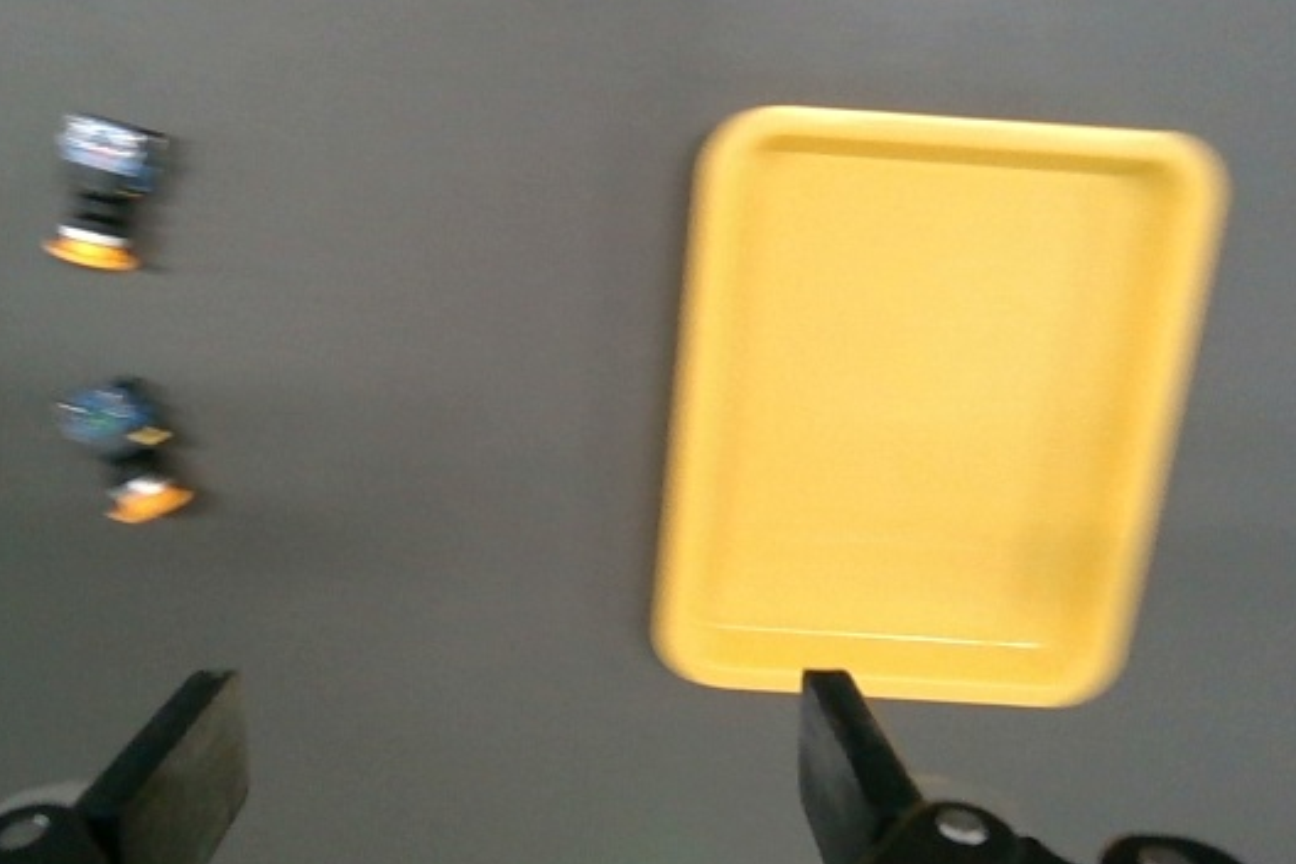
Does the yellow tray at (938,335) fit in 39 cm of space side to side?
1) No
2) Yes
2
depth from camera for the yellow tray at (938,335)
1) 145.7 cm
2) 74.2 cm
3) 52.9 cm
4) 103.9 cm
3
